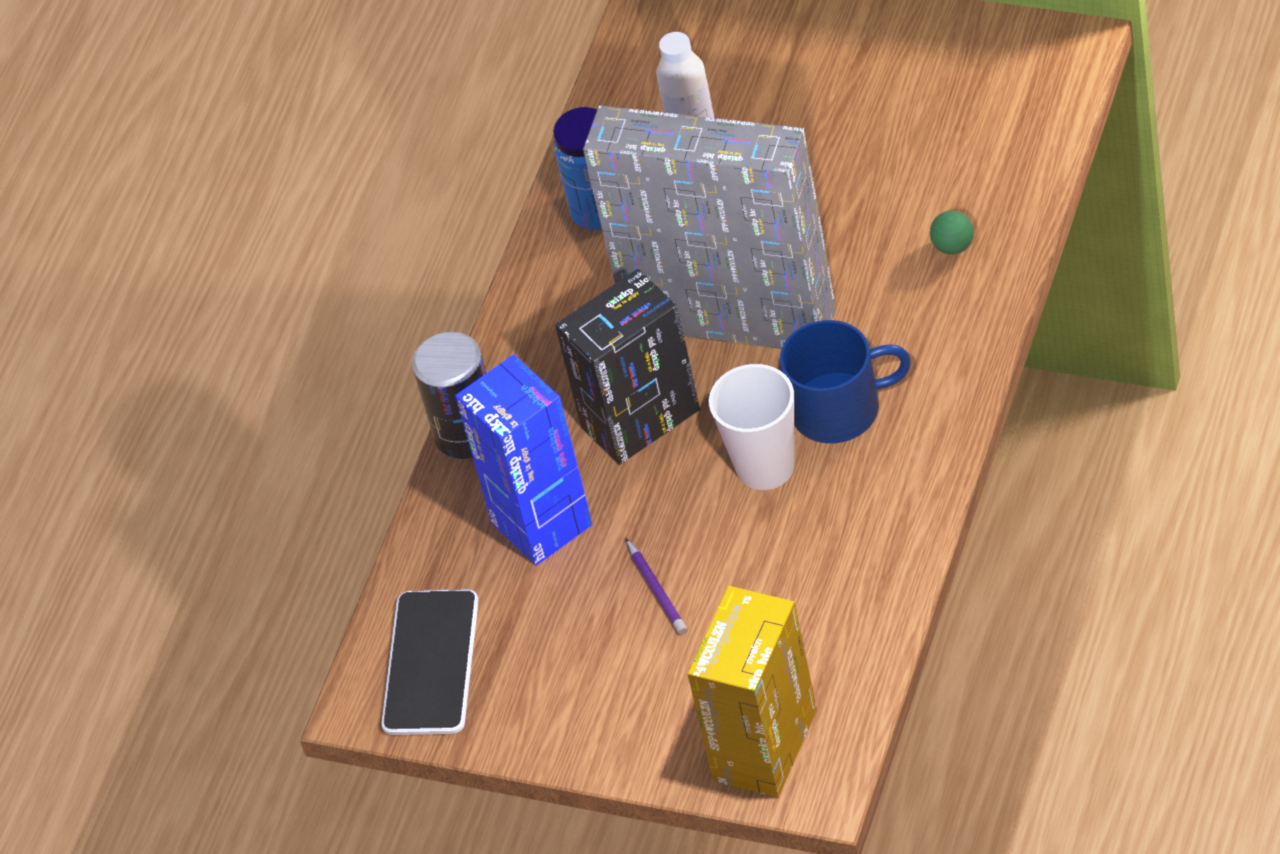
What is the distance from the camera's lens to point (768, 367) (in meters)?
4.52

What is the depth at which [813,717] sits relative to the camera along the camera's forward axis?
4394 millimetres

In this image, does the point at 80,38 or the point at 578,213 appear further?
the point at 80,38

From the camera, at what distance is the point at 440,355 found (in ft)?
14.97

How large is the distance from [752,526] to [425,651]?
1.080 feet

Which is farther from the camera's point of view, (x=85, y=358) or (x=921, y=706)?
(x=85, y=358)

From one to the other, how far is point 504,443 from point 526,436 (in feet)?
0.09

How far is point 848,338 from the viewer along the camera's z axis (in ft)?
15.03

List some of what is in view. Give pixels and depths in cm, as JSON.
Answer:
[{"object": "pen", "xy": [657, 589], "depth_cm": 449.8}, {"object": "can", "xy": [443, 381], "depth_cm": 454.3}]

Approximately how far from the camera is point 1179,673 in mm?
5097

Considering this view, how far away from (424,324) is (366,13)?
503 millimetres

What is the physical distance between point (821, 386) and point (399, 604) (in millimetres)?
458

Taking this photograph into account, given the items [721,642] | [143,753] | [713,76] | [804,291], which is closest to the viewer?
[721,642]

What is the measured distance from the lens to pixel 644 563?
4.52 metres

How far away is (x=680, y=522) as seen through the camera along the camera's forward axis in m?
4.55

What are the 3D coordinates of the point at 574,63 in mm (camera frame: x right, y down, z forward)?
(-78, -433, 5757)

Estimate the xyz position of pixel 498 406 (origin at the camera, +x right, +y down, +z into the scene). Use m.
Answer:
(-0.129, -0.019, 4.415)

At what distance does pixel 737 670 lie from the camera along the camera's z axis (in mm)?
4229
